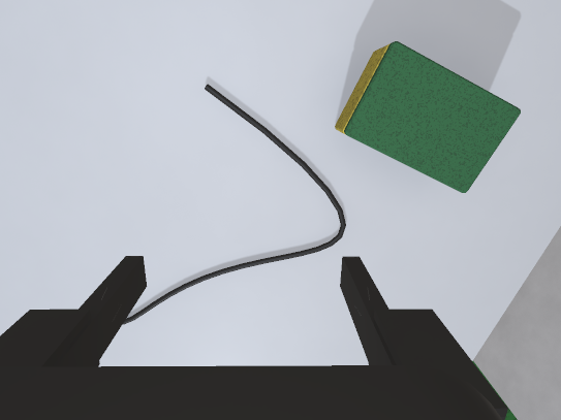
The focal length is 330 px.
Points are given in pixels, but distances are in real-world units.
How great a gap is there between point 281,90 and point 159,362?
0.839 ft

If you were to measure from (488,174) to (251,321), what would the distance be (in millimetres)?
219

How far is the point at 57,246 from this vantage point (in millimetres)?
260

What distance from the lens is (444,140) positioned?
0.197m

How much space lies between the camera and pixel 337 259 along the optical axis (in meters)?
0.266

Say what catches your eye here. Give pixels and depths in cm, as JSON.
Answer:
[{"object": "sponge", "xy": [426, 116], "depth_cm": 19.2}]

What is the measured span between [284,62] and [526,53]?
0.525 ft

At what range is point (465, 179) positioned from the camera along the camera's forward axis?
205mm

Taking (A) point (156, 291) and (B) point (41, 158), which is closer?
(B) point (41, 158)

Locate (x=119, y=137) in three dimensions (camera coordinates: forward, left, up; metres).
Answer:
(0.233, 0.116, 0.052)

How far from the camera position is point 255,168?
0.792 feet

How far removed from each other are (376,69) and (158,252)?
0.205 metres

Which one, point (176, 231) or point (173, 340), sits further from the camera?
point (173, 340)

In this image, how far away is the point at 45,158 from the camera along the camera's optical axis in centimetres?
23.7

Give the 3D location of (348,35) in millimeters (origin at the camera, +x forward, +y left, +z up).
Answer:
(214, -44, 114)

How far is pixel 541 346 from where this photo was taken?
0.525 metres

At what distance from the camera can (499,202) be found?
252mm
